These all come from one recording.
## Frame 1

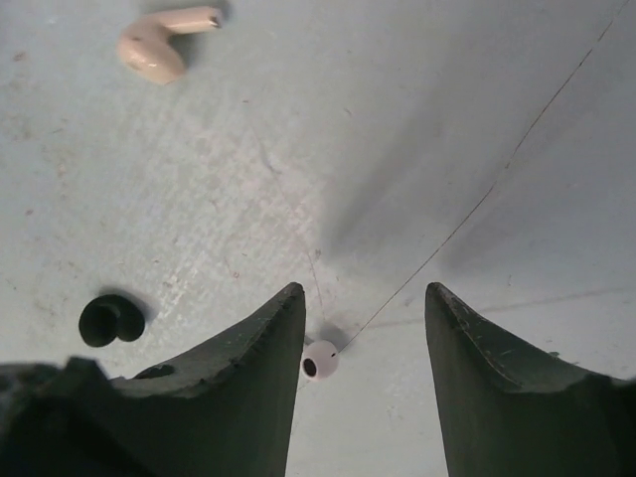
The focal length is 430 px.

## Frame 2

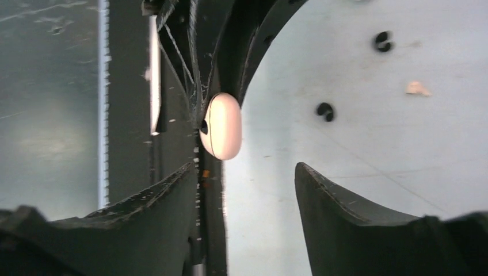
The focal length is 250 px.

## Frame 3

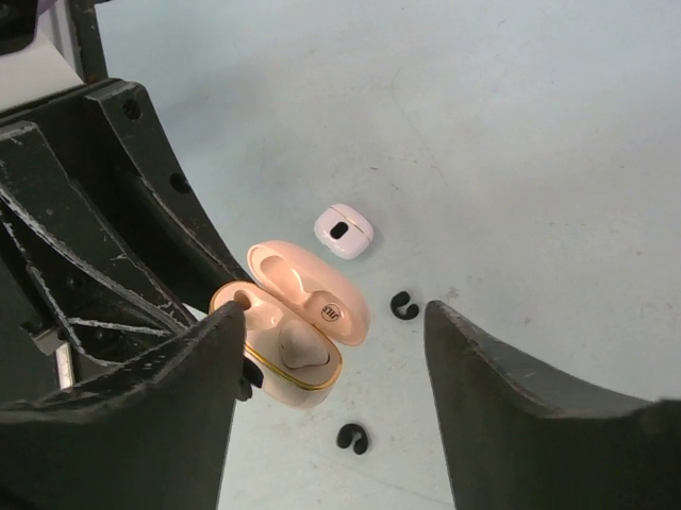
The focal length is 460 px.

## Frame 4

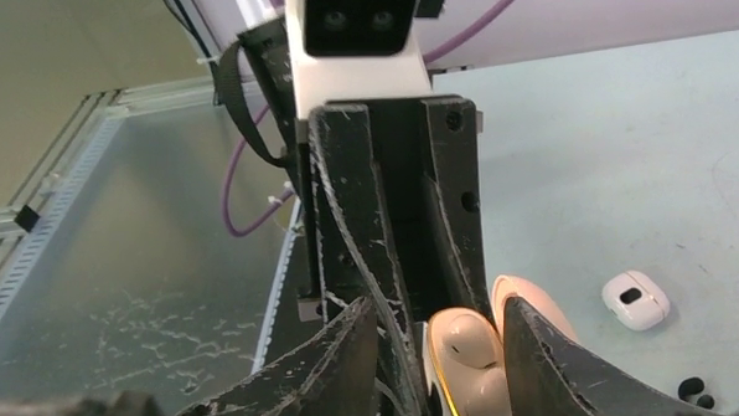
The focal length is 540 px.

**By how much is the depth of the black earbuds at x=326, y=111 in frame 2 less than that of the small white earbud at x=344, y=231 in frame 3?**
4.6 in

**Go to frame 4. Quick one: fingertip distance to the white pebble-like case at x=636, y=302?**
13.6 in

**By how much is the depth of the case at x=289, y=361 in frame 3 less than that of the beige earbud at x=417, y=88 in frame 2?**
6.4 in

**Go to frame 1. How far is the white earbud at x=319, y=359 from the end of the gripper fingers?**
1.7 in

